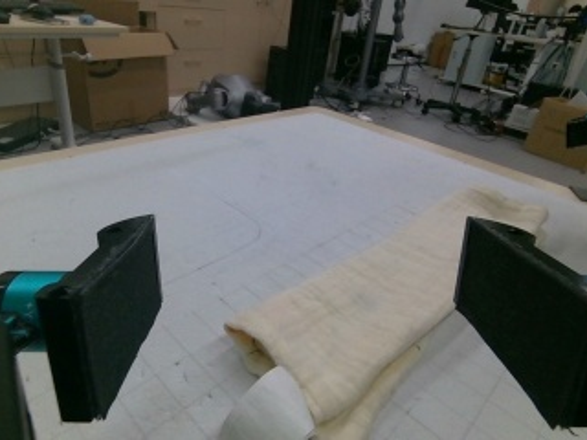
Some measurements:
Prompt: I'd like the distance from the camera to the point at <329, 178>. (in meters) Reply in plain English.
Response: The estimated depth of the point at <329, 178> from the camera is 0.43 metres.

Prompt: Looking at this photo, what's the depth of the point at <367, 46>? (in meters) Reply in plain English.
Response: The distance from the camera to the point at <367, 46> is 3.47 metres.

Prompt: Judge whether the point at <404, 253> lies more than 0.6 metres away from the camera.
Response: no

